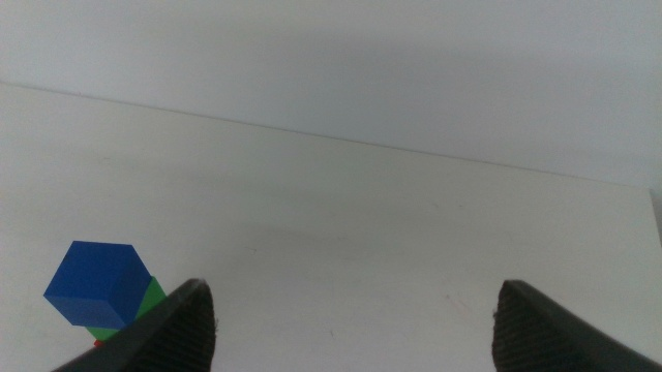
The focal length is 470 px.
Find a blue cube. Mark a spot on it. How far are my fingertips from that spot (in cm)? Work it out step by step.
Where the fingertips would meet: pixel (353, 314), depth ~ 11.9 cm
Blue cube: pixel (96, 284), depth ~ 37.2 cm
Forward = object depth - fingertip depth = 37.2 - 11.9 = 25.3 cm
Right of the fingertips ~ -18.7 cm
Down from the fingertips ~ 4.4 cm
Total distance = sqrt(forward**2 + right**2 + down**2) = sqrt(25.3**2 + (-18.7)**2 + 4.4**2) = 31.8 cm
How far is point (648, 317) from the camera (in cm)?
47.6
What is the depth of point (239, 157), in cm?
66.5
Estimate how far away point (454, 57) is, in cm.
54.4
